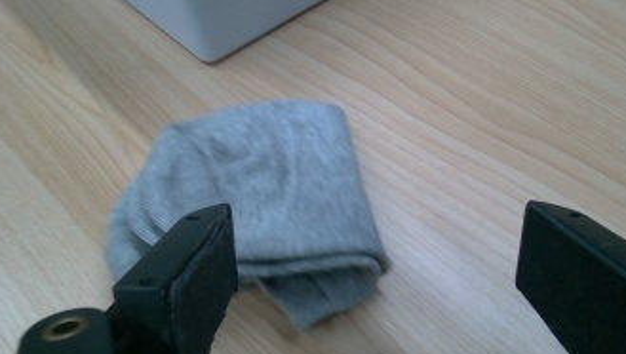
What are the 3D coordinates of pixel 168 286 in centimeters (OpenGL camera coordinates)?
(-2.2, -1.7, -6.5)

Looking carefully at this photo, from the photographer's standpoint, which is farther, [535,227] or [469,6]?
[469,6]

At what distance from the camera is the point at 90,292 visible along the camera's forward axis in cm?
15.4

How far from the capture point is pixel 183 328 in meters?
0.07

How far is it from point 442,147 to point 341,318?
0.293ft

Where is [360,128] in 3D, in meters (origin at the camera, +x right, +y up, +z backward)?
(0.022, 0.022, -0.192)

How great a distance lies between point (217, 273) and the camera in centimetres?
8.4

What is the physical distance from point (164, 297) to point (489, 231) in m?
0.13

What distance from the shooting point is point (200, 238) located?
80mm

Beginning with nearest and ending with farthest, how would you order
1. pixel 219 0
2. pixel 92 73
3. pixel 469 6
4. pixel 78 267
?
pixel 78 267
pixel 219 0
pixel 92 73
pixel 469 6

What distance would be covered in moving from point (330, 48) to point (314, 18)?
0.088 feet

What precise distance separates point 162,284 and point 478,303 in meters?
0.12

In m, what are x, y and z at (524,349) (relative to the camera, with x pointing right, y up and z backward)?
(0.073, -0.060, -0.135)

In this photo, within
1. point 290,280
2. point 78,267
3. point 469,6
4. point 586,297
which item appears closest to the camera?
point 586,297

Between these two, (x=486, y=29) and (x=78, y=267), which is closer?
(x=78, y=267)

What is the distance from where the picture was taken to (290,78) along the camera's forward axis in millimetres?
211

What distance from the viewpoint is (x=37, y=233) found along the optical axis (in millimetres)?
168

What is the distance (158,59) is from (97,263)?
0.367ft

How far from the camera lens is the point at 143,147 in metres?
0.19

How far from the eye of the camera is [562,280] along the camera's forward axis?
0.258ft

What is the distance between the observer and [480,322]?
0.14 meters

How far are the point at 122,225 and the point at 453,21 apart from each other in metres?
0.20
